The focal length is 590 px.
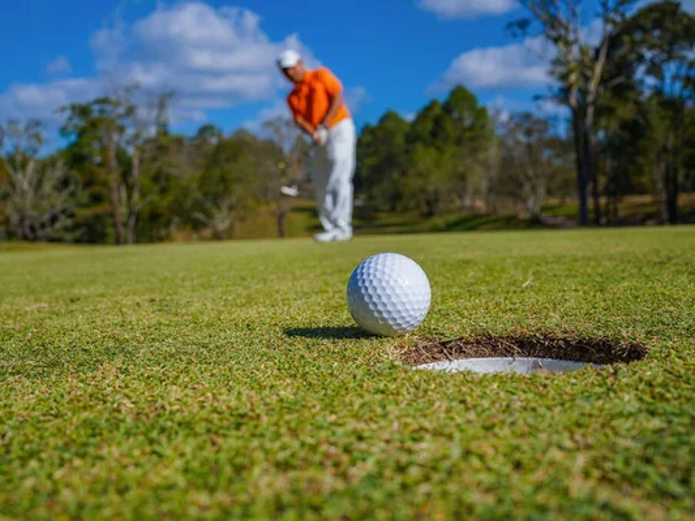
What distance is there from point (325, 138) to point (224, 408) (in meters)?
9.78

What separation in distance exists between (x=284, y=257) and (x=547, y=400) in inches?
311

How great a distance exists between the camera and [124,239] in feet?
129

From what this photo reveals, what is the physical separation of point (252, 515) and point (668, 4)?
3683 cm

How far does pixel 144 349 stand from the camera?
10.5 feet

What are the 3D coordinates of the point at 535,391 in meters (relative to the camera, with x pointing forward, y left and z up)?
(2.16, -0.69, -0.48)

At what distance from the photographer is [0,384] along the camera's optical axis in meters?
2.61

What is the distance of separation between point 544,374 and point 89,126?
4183 cm

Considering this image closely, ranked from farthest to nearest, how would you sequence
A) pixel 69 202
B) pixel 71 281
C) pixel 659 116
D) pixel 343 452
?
1. pixel 69 202
2. pixel 659 116
3. pixel 71 281
4. pixel 343 452

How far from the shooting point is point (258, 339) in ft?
10.9

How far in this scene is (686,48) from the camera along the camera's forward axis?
108 ft

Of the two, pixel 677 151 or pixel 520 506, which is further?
pixel 677 151

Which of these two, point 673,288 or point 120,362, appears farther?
point 673,288

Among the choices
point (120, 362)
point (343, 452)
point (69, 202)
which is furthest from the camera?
point (69, 202)

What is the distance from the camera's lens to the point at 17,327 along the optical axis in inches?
163

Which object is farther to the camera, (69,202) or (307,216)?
(307,216)

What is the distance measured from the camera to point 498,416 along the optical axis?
1937 millimetres

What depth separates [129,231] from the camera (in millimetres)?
42944

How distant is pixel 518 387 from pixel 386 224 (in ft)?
164

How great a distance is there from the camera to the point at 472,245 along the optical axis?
10.8m

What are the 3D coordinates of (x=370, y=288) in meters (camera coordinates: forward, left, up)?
(3.31, -0.13, -0.16)

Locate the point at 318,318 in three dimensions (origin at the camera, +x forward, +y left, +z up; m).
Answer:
(3.94, 0.19, -0.39)

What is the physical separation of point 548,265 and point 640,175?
36.8 metres
